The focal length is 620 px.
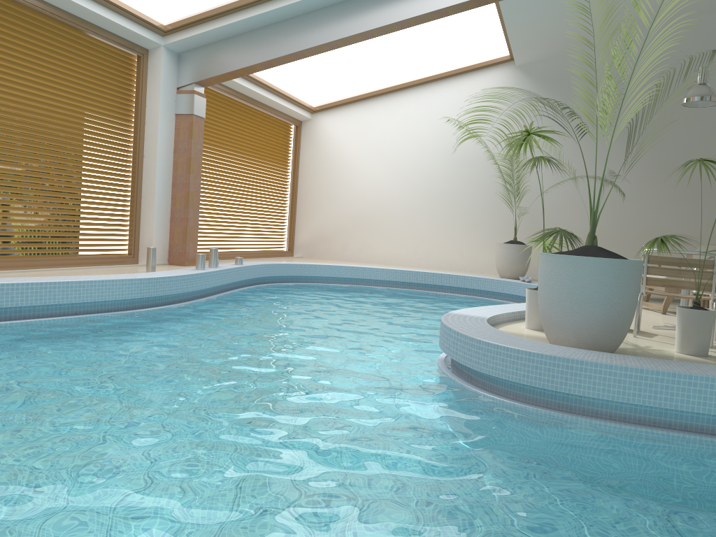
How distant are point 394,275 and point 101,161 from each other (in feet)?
16.2

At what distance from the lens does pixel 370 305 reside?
8.01 meters

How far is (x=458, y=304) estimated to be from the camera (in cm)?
890

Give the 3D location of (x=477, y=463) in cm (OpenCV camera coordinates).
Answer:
(52, 84, 269)

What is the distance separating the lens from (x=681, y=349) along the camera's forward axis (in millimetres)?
4384

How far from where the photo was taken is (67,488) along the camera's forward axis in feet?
7.12

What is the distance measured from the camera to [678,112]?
11.4 meters

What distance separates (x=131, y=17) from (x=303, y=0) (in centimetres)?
219

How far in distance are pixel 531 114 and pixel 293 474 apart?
11110 millimetres

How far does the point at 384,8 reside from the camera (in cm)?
795

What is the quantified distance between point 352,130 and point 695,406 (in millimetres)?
10910

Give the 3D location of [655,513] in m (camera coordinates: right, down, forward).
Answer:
(1.10, 0.91, 2.30)

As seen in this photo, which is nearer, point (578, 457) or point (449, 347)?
point (578, 457)

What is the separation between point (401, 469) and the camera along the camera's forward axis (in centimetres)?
256

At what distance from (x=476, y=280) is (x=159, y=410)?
7.64 m

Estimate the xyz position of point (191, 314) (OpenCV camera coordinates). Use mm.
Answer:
(-1674, 467, 6223)

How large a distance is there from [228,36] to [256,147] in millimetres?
3887

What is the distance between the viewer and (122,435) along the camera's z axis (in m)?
2.71

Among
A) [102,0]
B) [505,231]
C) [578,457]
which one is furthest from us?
[505,231]

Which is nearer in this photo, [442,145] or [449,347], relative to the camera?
[449,347]

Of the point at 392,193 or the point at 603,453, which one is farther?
the point at 392,193

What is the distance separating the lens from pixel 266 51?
850cm

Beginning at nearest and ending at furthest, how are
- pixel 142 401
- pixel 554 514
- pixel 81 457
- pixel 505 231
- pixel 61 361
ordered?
pixel 554 514, pixel 81 457, pixel 142 401, pixel 61 361, pixel 505 231
